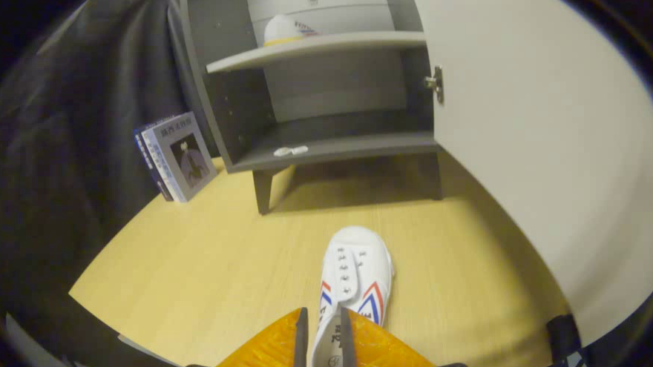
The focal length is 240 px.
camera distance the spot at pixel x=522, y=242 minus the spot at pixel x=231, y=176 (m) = -0.383
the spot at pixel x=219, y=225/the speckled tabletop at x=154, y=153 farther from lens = No speckled tabletop visible.
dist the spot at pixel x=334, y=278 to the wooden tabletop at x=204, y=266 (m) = 0.241
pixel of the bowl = Not found.
